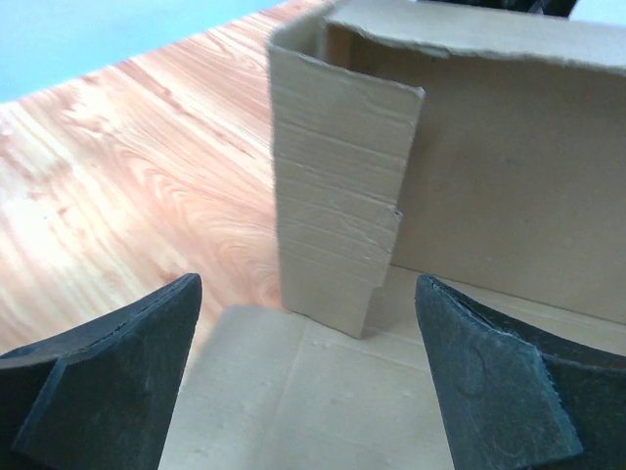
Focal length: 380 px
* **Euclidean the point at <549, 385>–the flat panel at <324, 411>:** 18.1 centimetres
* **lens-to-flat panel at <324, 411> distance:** 22.4 centimetres
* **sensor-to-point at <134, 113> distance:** 42.2 centimetres
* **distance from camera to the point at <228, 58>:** 50.7 centimetres
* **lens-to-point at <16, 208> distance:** 32.6 centimetres
